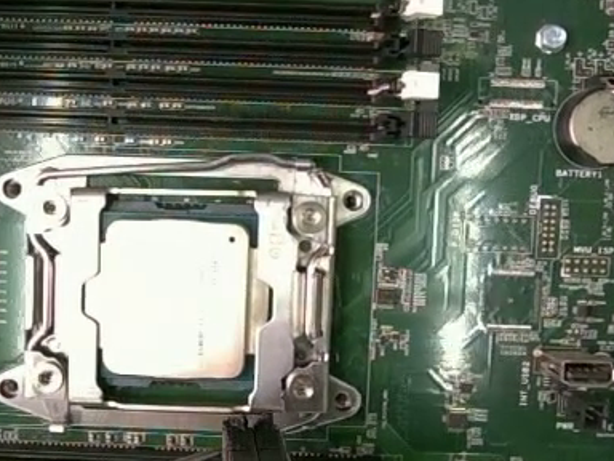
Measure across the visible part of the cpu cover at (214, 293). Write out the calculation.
Real size ~ 8.1 cm
Edges: (31, 292), (330, 294)
Size in pixels = sqrt((330 - 31)**2 + (294 - 292)**2) = 299 px
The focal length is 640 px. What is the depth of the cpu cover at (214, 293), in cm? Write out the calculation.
Distance from the camera = focal length * real size / size in pixels = 640 * 8.1 / 299 = 17.3 cm
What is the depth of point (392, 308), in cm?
17.6
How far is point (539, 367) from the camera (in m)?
0.176
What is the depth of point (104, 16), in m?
0.170
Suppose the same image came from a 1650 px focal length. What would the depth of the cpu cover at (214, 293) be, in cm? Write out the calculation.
Distance from the camera = focal length * real size / size in pixels = 1650 * 8.1 / 299 = 44.7 cm
